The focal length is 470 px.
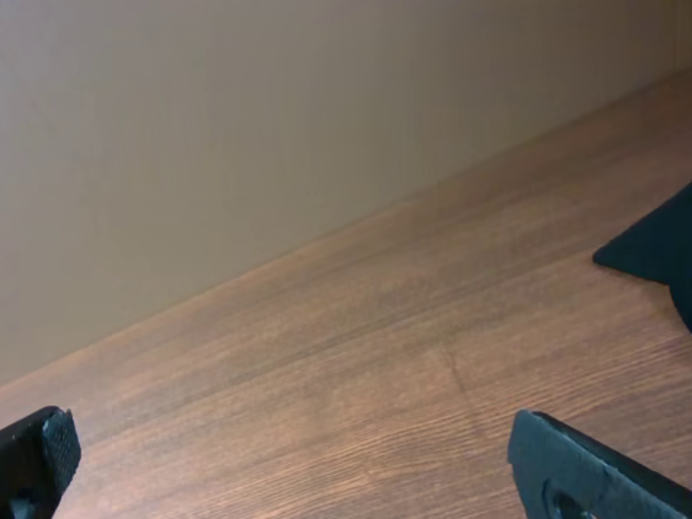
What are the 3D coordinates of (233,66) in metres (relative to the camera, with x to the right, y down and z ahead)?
(-0.123, -0.211, 0.502)

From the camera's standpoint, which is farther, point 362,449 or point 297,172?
point 297,172

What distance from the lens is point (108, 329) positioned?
0.633 meters

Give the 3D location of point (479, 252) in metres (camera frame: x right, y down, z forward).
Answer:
(0.123, -0.007, 0.457)

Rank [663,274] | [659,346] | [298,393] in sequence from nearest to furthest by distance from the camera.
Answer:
[659,346] → [663,274] → [298,393]

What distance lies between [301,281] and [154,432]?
22.4 cm

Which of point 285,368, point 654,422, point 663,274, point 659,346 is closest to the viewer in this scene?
point 654,422

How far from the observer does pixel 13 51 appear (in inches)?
17.95

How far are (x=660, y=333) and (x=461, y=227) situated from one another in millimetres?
226

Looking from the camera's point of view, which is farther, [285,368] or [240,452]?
[285,368]

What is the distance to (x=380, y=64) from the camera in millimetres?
530

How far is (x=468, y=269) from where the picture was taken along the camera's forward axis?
0.441 meters

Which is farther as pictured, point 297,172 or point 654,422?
point 297,172

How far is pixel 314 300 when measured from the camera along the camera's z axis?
1.638 feet

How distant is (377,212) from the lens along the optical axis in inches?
24.27

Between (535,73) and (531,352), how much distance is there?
1.230ft

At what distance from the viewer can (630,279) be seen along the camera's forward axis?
35.6cm

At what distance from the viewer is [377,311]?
17.29 inches

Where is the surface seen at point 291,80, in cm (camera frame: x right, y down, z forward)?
(-6.1, -19.9, 52.1)

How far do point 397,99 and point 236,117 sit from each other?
0.613 ft

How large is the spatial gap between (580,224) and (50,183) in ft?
1.856

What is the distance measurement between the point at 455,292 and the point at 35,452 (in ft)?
1.220

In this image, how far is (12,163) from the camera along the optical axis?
0.507 m
